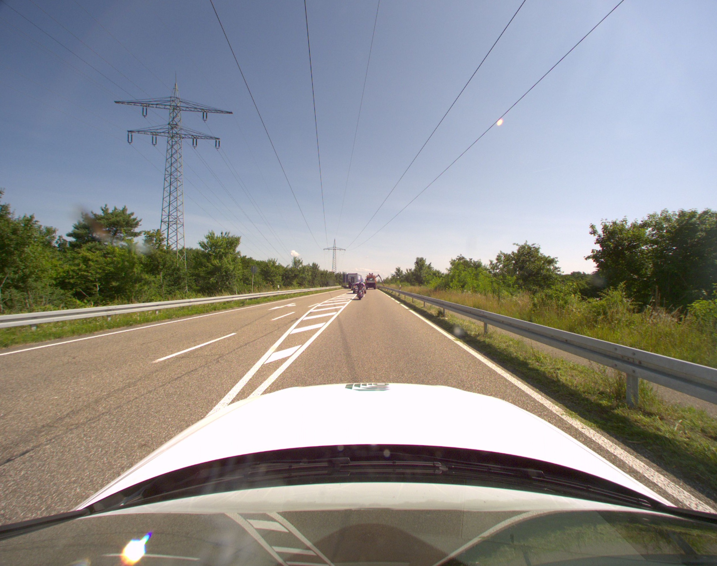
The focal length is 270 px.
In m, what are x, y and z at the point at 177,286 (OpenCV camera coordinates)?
(-23.63, 0.62, 34.10)

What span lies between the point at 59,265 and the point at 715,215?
34.3 metres

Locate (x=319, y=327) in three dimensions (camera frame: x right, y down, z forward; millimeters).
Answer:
(-1476, 1550, 9044)

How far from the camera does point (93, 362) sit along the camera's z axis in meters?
5.26

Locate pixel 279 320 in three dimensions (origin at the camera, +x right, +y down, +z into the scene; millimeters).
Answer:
(-3457, 1579, 11089)

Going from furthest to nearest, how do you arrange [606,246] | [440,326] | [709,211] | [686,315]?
[606,246] → [709,211] → [440,326] → [686,315]

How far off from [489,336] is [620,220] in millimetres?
17583

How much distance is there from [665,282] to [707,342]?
11.8 meters

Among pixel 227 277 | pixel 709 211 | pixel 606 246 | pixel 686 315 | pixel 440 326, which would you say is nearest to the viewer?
pixel 686 315

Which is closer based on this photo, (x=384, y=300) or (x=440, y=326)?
(x=440, y=326)

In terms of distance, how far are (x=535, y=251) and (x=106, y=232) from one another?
164 feet

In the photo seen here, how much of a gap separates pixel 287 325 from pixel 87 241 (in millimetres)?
41197

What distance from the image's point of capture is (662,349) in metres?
5.81

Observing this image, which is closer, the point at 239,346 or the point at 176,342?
the point at 239,346

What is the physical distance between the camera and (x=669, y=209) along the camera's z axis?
46.7 ft

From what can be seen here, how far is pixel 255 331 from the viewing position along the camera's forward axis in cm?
864

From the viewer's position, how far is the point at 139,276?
19726mm

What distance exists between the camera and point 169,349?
6297 millimetres

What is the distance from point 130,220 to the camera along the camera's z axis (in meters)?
35.6

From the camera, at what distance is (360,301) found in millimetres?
20819

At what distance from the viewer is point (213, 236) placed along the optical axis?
23.4 m

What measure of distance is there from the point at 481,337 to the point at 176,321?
1141 cm

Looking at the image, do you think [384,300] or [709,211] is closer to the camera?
[709,211]
